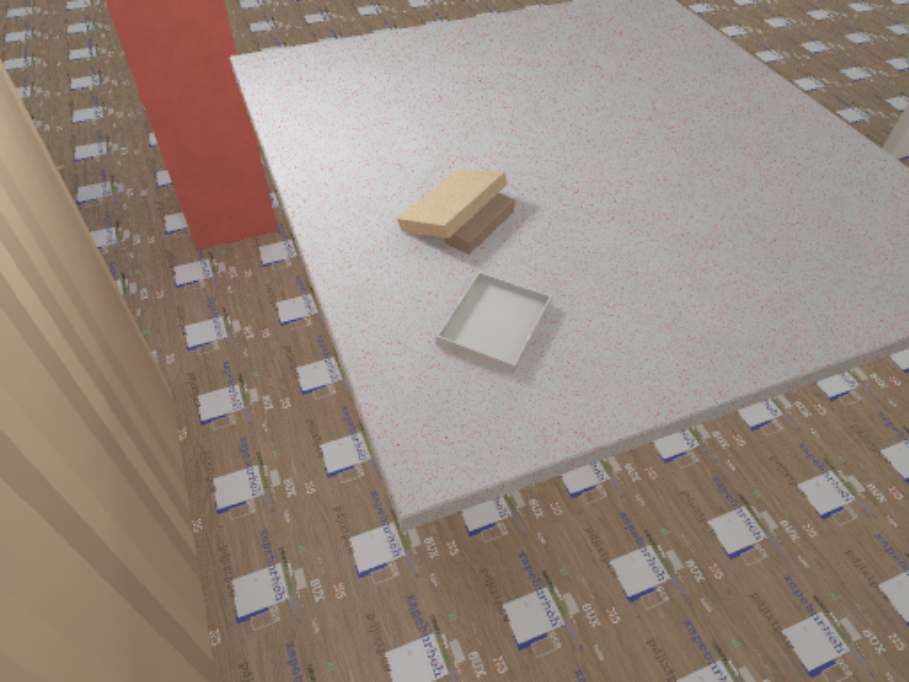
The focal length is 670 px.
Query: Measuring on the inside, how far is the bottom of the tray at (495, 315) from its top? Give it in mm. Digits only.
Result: 12
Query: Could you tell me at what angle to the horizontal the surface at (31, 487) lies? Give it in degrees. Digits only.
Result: 90
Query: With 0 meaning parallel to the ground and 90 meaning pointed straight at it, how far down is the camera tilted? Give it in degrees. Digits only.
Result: 50
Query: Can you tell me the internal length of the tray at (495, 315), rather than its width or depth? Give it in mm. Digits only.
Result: 109
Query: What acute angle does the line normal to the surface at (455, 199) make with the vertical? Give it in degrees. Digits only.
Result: 19
